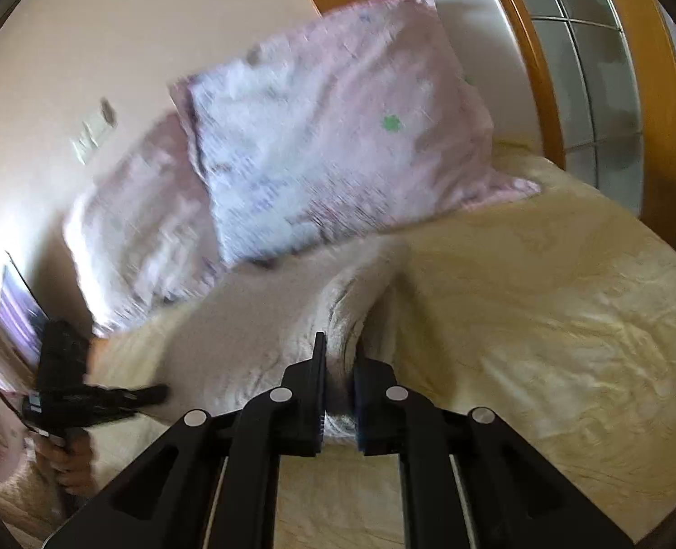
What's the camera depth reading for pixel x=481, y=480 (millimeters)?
About 50 mm.

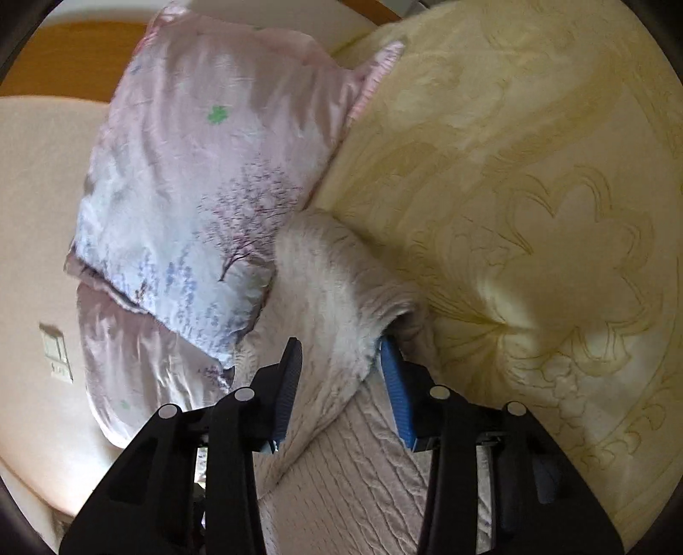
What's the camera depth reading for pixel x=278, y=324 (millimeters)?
About 250 mm.

